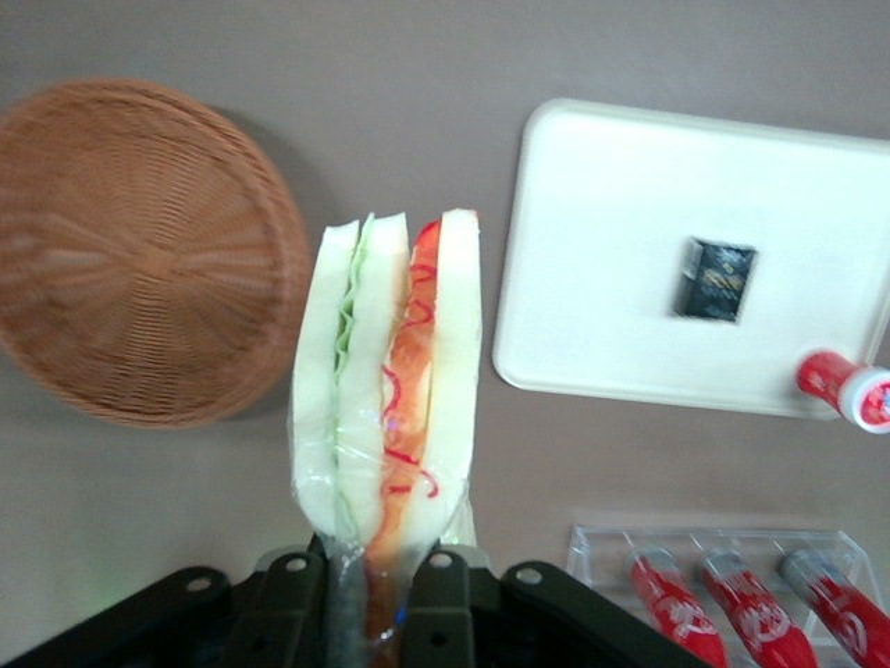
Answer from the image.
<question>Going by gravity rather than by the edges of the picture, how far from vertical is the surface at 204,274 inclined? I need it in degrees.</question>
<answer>87</answer>
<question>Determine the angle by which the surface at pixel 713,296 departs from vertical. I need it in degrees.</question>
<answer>85</answer>
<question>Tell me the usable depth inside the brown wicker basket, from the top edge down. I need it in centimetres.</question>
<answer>4</answer>
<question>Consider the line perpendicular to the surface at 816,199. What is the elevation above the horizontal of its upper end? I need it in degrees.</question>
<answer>90</answer>
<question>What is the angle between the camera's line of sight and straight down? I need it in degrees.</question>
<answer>16</answer>
